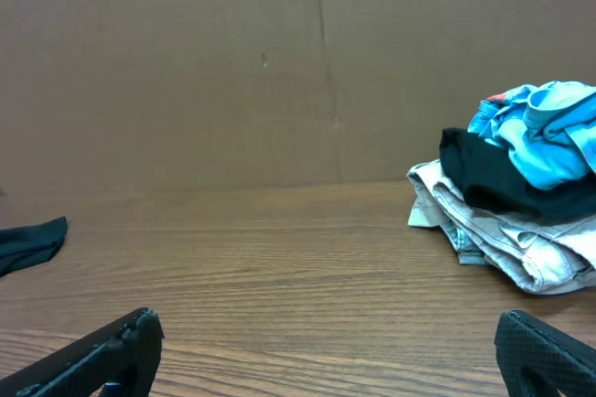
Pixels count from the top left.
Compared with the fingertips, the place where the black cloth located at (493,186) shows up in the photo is higher.
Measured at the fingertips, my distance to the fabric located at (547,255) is 28.8 cm.
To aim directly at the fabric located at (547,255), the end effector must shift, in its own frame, down.
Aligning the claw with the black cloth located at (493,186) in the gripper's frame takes 15.1 cm to the right and 5.7 cm down.
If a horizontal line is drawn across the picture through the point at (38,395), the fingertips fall above it.
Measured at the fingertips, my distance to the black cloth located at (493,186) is 28.2 cm.
